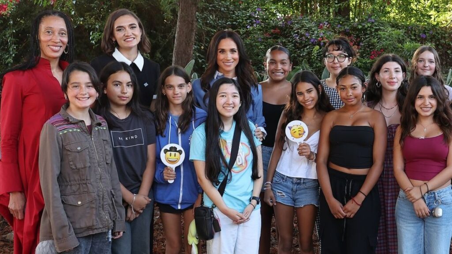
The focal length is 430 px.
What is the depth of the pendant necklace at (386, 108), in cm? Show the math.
Edges: (379, 105), (396, 105)
Actual size: about 13.7 cm
Size in the image = 396 - 379 = 17 px
Depth = focal length * actual size / size in the image = 430 * 13.7 / 17 = 346.5 cm
